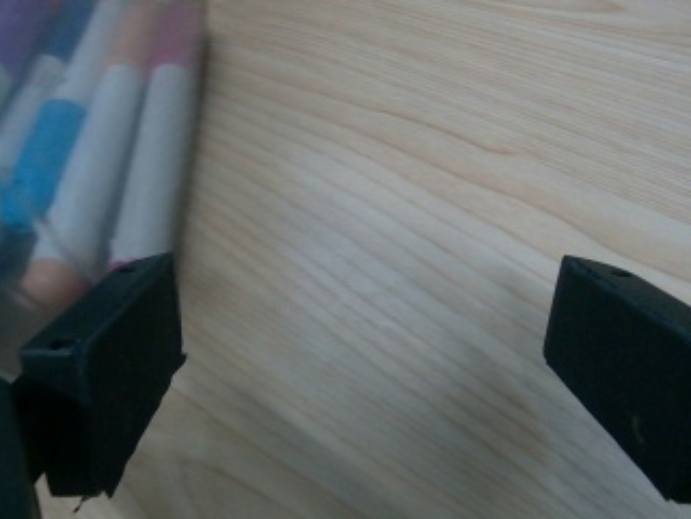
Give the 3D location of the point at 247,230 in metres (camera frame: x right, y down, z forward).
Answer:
(-0.031, -0.009, 0.145)

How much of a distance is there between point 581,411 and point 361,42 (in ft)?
0.510

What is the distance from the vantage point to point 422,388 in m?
0.116

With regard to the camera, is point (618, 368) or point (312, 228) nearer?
point (618, 368)

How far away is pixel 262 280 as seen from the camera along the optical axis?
0.135m

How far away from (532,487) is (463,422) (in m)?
0.019

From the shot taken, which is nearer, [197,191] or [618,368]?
[618,368]

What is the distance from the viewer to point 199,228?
5.75 inches

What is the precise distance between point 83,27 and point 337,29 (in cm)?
10.2

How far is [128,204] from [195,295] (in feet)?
0.107

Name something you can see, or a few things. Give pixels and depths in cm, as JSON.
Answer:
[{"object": "markers", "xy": [31, 184], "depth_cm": 13.2}]

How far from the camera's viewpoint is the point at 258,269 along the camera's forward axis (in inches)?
5.39

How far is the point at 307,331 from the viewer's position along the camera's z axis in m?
0.126

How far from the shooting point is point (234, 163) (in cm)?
16.0

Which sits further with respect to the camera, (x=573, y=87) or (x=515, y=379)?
(x=573, y=87)

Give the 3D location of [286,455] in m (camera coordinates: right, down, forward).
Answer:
(-0.014, 0.046, 0.110)

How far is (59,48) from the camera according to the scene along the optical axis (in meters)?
0.169

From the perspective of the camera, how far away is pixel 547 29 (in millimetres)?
188
